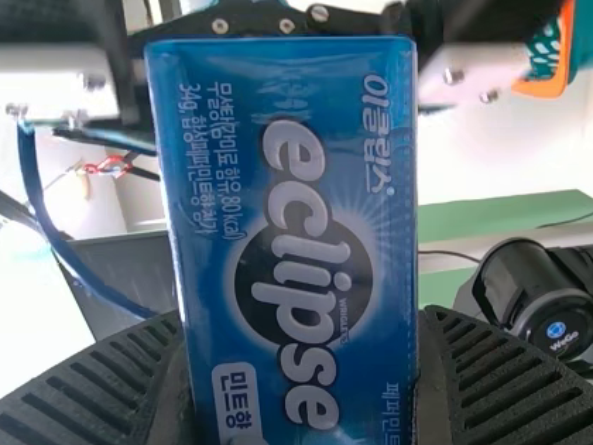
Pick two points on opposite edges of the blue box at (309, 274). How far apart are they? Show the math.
Real size ~ 3.5 cm
Edges: (178, 278), (414, 272)
Apparent size = sqrt((414 - 178)**2 + (278 - 272)**2) = 236 px
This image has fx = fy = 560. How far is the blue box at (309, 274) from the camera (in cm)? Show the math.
Depth = focal length * real size / apparent size = 560 * 3.5 / 236 = 8.3 cm
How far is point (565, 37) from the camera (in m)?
0.445
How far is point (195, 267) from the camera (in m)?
0.080
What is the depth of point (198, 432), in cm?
8.8
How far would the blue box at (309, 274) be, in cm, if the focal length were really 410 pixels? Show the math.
Depth = focal length * real size / apparent size = 410 * 3.5 / 236 = 6.1 cm
